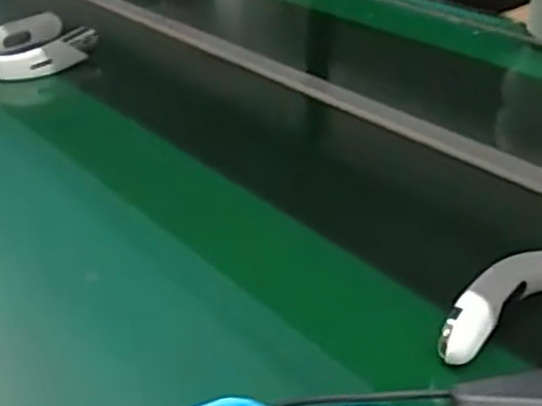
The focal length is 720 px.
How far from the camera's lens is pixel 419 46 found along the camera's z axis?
5.172 feet

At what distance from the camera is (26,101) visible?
124.8 centimetres

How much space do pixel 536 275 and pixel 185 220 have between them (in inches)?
17.52

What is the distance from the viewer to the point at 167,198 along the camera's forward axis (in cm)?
99.2

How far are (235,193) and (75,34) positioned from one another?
522 mm

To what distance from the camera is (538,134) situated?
1502 millimetres

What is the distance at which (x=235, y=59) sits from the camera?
1.299m

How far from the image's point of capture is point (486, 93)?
60.51 inches

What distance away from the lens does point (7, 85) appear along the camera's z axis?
1.248m

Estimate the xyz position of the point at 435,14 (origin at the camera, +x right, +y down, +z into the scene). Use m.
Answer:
(0.324, -0.376, 1.524)

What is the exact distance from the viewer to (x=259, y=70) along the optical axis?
1275 millimetres

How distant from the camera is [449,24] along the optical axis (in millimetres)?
1505

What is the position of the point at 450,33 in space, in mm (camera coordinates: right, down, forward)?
(351, -335, 1511)

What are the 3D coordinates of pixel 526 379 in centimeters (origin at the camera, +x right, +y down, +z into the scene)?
(13.0, 9.2, 38.3)
